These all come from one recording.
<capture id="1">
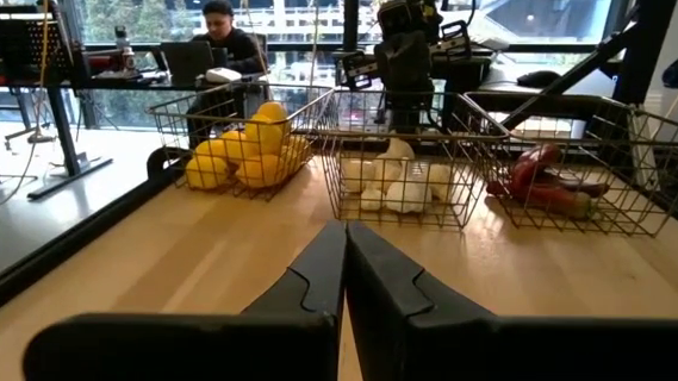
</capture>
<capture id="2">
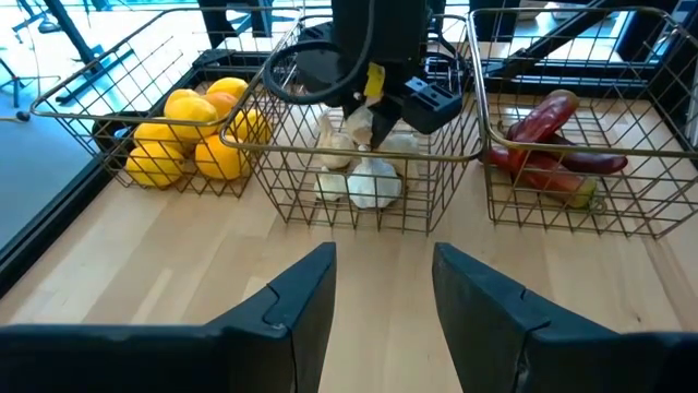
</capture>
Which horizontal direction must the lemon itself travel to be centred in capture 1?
right
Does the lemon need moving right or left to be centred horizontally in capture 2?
right
